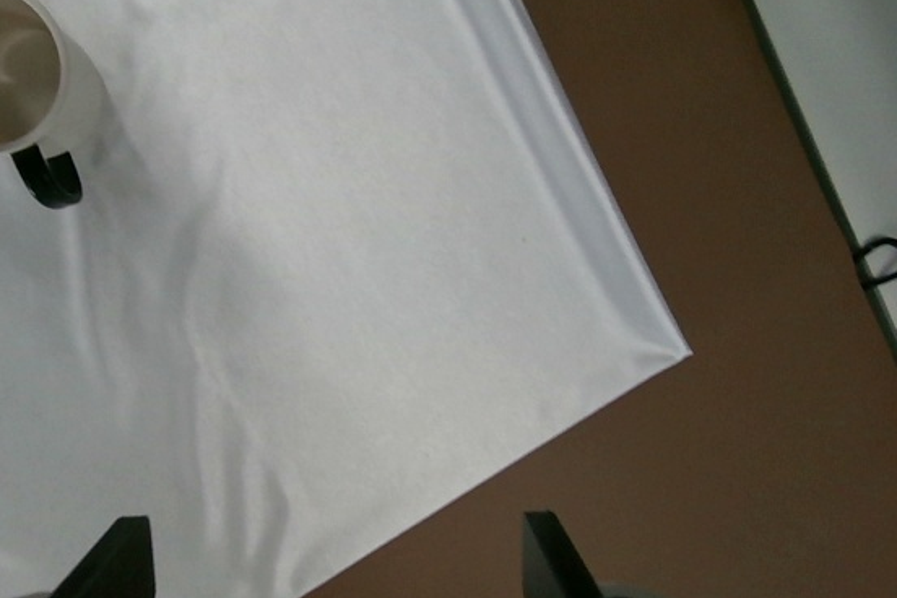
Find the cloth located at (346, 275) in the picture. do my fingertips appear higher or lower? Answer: Lower.
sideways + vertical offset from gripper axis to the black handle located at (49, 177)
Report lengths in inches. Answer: Left 7.2 inches and up 4.1 inches.
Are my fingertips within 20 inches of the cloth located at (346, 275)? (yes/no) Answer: Yes.
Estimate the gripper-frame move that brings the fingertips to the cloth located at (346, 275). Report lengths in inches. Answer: Left 0.4 inches, up 1.5 inches and forward 12.0 inches.
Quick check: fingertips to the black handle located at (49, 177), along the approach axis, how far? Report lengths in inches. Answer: 8.6 inches.
